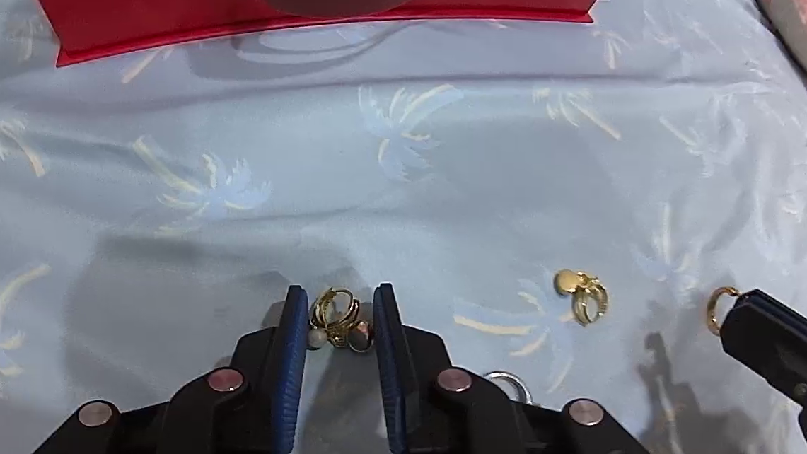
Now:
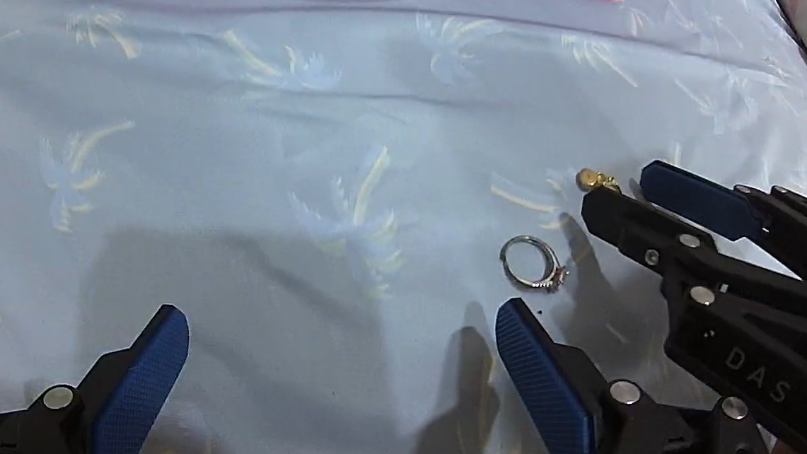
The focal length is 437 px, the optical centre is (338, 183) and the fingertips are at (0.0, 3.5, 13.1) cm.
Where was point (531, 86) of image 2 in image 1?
[499, 167]
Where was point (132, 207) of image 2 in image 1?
[57, 371]
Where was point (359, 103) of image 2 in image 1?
[294, 226]
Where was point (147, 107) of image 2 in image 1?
[60, 244]
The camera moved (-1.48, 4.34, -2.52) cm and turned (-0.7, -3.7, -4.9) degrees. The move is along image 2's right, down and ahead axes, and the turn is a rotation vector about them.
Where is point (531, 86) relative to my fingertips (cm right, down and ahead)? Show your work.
Same point in image 1: (499, 167)
Lens distortion: too large to triangulate
Estimated depth ≈ 18.7 cm
Right of the camera ≈ 9.0 cm
Down from the camera ≈ -4.6 cm
Offset = (right, down, depth) − fingertips = (9.0, -4.6, 18.7) − (0.0, 3.5, 13.1) = (9.0, -8.1, 5.6) cm
Between the fingers? no
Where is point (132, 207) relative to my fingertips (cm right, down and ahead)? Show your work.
Same point in image 1: (57, 371)
Lens distortion: too large to triangulate
Estimated depth ≈ 13.9 cm
Right of the camera ≈ -7.1 cm
Down from the camera ≈ 0.8 cm
Offset = (right, down, depth) − fingertips = (-7.1, 0.8, 13.9) − (0.0, 3.5, 13.1) = (-7.1, -2.7, 0.8) cm
Between the fingers? no
